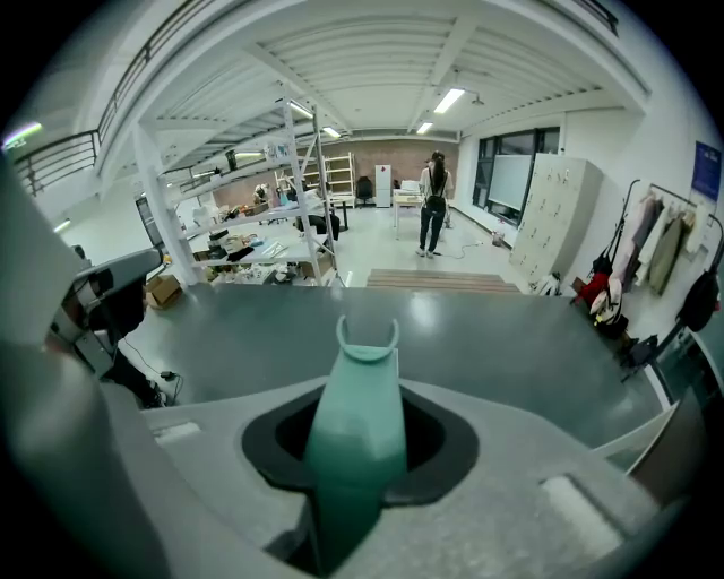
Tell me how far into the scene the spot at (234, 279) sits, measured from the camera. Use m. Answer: 1.990 metres
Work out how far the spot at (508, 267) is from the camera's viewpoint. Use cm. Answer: 236.5 centimetres
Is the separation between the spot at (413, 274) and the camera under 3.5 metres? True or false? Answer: true
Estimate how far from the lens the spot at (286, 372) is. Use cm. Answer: 92.7 centimetres
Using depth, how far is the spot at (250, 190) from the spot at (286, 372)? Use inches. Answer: 297.1 inches
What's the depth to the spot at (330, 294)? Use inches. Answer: 60.1 inches
